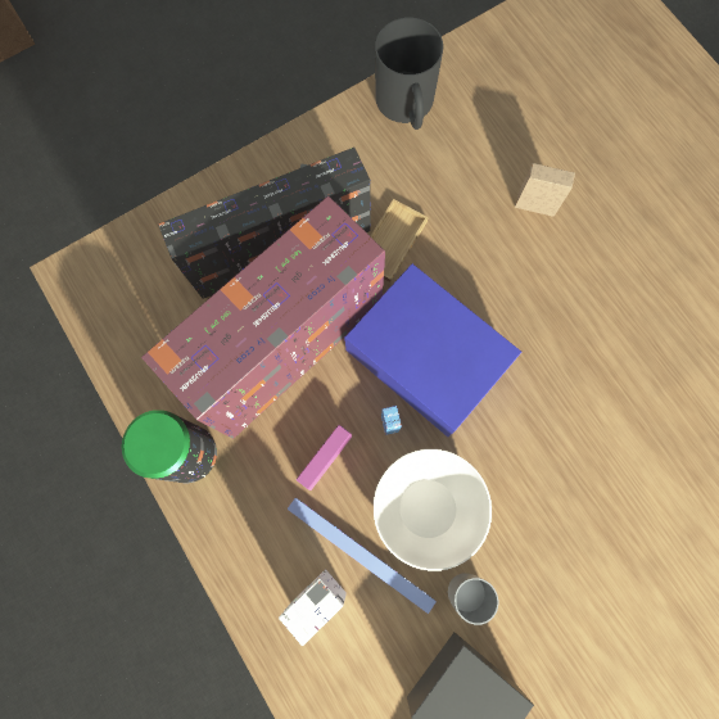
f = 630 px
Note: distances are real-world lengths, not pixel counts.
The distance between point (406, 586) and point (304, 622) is 13.0 cm.
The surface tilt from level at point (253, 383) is 90 deg.
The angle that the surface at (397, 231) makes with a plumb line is 90 deg.
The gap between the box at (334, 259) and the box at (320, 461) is 7.6 cm.
